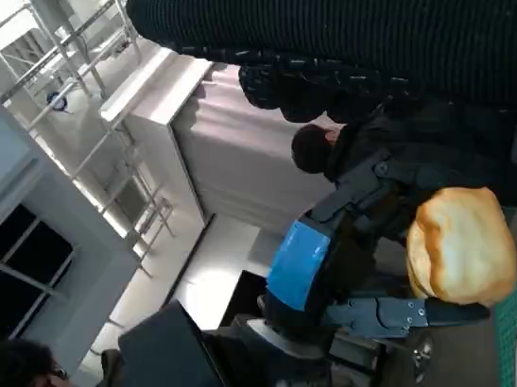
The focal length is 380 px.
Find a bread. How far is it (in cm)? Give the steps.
Location: (464, 246)
Edges: (461, 188), (461, 304)
Span in pixels = 304 - 188 = 116 px
True span ≈ 5.6 cm
Depth = focal length · true span / span in pixels = 380 · 5.6 / 116 = 18.3 cm
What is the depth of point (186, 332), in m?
0.18
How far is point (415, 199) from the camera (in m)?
0.23
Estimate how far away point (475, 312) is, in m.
0.19
